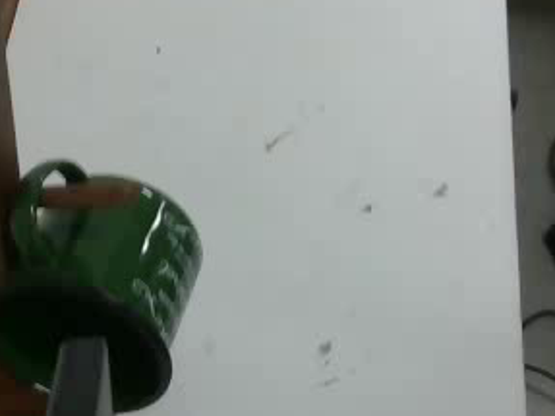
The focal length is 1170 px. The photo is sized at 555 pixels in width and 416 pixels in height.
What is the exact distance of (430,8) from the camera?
0.82 meters

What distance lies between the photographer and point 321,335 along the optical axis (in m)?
0.65

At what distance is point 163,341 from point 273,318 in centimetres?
16.7

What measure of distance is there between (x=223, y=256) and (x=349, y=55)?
0.18m

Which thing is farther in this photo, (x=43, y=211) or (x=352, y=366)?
(x=352, y=366)

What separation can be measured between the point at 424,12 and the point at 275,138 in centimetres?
15.8

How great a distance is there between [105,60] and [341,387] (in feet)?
0.88

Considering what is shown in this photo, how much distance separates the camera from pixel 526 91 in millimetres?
1625

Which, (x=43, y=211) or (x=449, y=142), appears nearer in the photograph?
(x=43, y=211)

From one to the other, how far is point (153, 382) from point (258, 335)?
0.473 feet

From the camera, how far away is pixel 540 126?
159.0 cm

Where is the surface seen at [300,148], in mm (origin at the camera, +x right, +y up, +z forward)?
(14, 37, 730)

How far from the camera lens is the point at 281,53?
77.5cm

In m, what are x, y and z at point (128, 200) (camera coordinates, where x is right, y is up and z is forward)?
(-0.061, 0.003, 0.476)

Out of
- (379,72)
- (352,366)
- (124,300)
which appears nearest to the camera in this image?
(124,300)

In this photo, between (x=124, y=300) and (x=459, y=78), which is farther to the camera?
(x=459, y=78)

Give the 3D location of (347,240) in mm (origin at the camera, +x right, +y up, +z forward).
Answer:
(41, -19, 692)

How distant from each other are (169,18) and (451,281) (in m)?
0.26

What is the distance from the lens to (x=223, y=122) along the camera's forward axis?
73.3cm

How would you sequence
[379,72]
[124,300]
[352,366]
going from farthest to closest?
[379,72]
[352,366]
[124,300]

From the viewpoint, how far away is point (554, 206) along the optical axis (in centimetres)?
151.1

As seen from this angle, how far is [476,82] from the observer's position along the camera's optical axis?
0.78 m

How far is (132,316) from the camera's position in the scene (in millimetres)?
486
